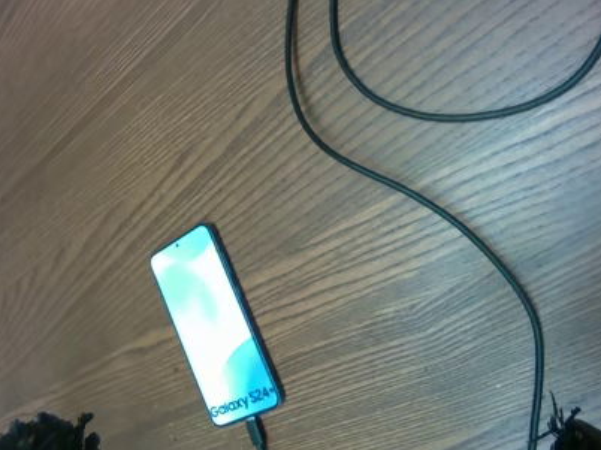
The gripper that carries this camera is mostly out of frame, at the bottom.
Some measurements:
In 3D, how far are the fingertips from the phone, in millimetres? 322 mm
